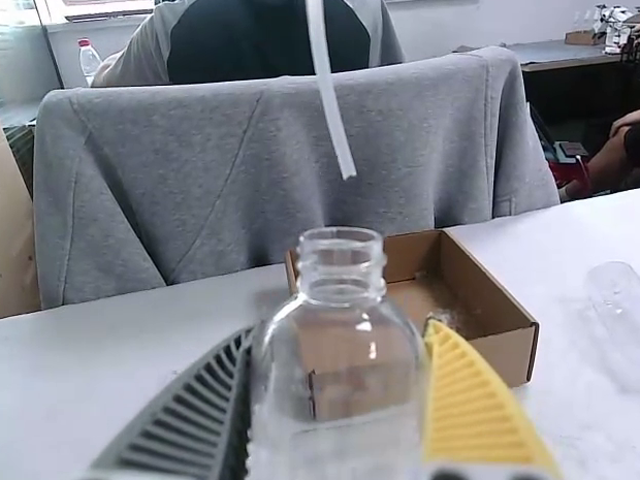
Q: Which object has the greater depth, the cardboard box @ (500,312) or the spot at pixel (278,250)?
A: The spot at pixel (278,250).
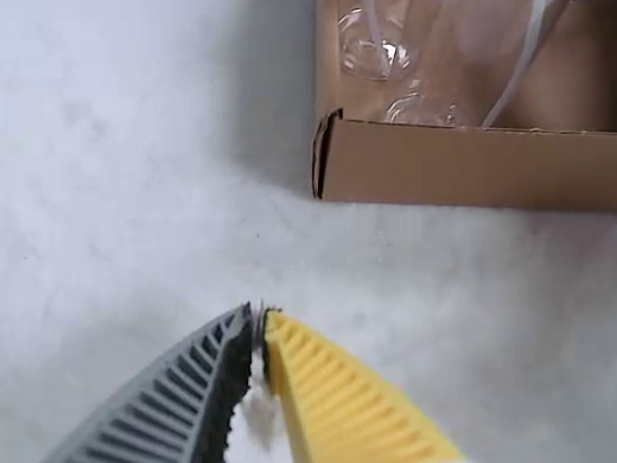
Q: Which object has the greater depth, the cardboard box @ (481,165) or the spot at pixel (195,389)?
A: The cardboard box @ (481,165).
